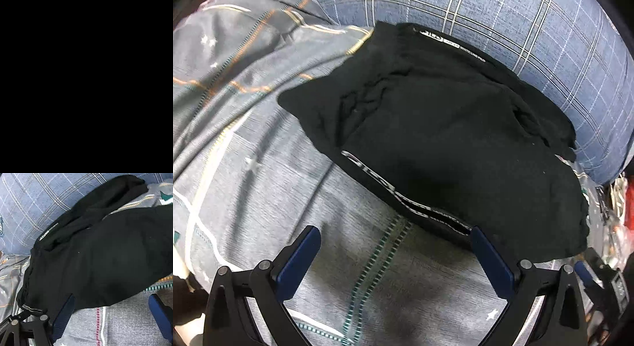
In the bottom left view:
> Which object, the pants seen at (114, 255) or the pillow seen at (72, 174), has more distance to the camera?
pillow
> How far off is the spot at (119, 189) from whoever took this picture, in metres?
0.256
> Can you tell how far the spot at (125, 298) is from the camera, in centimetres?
14.2
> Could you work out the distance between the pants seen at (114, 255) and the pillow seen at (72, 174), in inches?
11.7
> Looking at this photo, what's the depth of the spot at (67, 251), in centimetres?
27.1
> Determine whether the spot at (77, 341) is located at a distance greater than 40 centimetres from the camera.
no
